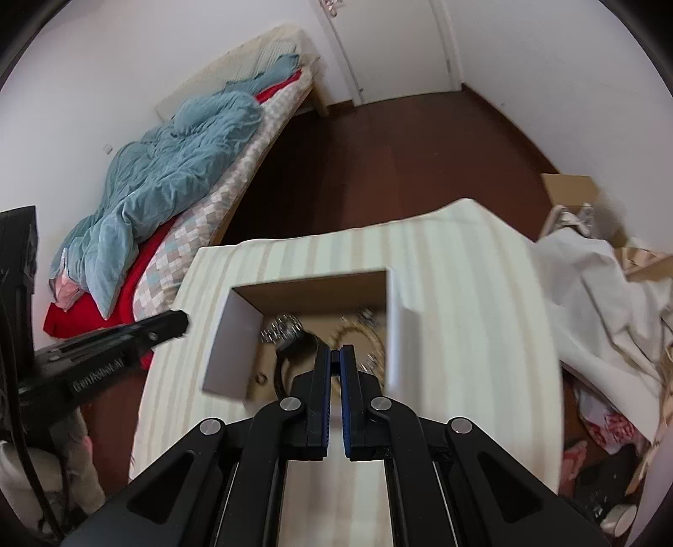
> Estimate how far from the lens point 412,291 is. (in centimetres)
The depth is 27.4 centimetres.
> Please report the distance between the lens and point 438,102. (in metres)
Point 438,102 sits about 1.471 metres away.
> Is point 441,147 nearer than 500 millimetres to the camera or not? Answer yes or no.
no
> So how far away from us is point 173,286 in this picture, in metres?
That's 0.474 metres.
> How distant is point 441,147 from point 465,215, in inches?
43.3 inches or so.
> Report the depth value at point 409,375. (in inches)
8.9 inches or so.
